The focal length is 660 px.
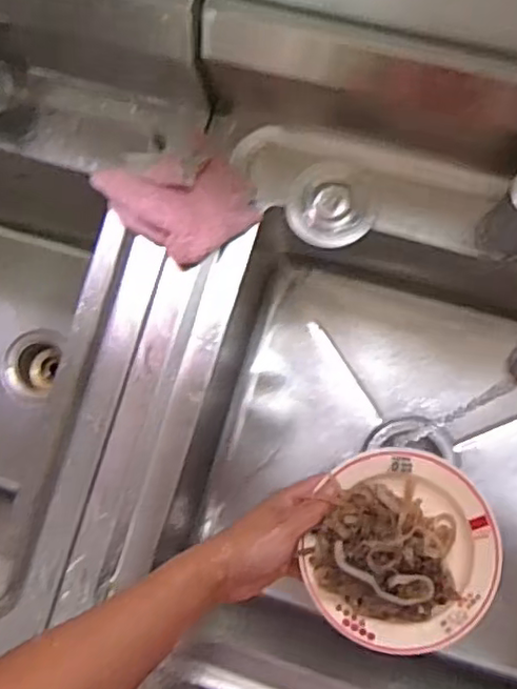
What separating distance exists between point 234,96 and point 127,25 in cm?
12.1

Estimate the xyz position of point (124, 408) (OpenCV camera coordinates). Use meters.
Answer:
(-0.121, 0.058, 0.598)

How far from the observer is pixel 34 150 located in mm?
662

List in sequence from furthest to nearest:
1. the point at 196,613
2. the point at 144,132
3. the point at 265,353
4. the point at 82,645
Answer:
the point at 265,353, the point at 144,132, the point at 196,613, the point at 82,645

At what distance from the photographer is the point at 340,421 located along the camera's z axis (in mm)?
775

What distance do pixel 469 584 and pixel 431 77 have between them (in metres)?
0.445

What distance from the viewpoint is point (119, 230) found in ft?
2.055

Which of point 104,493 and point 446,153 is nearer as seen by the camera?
point 104,493

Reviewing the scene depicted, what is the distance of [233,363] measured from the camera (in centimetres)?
75.8

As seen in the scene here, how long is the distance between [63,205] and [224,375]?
45.3 centimetres

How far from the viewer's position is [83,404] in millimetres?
598

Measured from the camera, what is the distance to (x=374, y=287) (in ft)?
2.561

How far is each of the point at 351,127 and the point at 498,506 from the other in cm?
45.1

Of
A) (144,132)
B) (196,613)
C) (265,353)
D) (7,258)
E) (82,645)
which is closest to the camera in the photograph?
(82,645)

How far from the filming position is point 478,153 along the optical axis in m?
0.646

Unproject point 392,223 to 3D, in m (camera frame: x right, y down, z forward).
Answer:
(0.126, -0.114, 0.626)

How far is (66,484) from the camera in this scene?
582 millimetres

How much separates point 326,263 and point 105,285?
0.271 m

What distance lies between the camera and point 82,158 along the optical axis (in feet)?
2.142

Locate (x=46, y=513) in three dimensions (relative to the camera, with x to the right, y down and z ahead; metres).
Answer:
(-0.187, 0.150, 0.580)

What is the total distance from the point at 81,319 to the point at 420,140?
14.54 inches

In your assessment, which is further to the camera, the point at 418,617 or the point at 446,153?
the point at 446,153
